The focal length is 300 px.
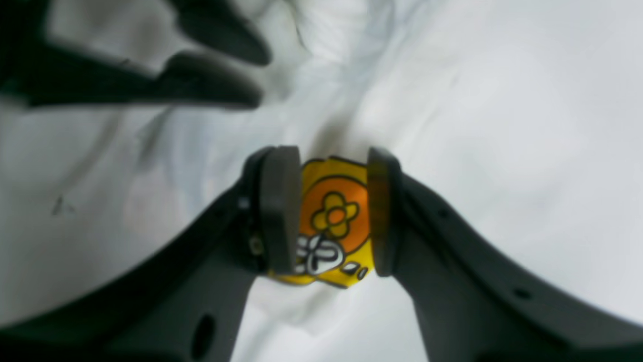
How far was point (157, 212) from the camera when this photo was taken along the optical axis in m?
0.23

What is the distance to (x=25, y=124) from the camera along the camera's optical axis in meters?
0.24

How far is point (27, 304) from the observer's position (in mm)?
228

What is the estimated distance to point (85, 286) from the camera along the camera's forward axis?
229 millimetres

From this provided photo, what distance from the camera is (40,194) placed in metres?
0.24

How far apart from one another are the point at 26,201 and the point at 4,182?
2.3cm

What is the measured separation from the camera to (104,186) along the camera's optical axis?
0.24m

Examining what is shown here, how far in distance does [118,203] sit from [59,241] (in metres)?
0.05

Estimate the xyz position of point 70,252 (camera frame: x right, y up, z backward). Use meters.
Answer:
(-0.188, -0.053, -0.233)

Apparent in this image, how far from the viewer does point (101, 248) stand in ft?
0.77

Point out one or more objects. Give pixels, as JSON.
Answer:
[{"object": "graphic", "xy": [336, 214]}]

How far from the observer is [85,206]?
0.775 feet

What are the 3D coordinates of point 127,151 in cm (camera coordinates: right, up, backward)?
(-14.7, 2.2, -23.7)
